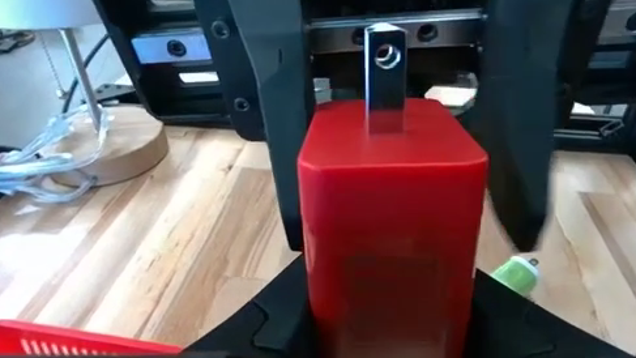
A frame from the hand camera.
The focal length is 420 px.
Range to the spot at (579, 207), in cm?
45.5 cm from the camera.
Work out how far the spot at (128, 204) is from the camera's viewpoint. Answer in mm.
Depth: 468 mm.
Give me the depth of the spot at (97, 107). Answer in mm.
About 512 mm.
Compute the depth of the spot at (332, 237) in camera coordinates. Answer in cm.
6.6 cm.
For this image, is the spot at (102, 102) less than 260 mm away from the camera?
nope
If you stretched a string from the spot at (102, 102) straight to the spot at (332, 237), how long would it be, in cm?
That's roughly 64.8 cm.
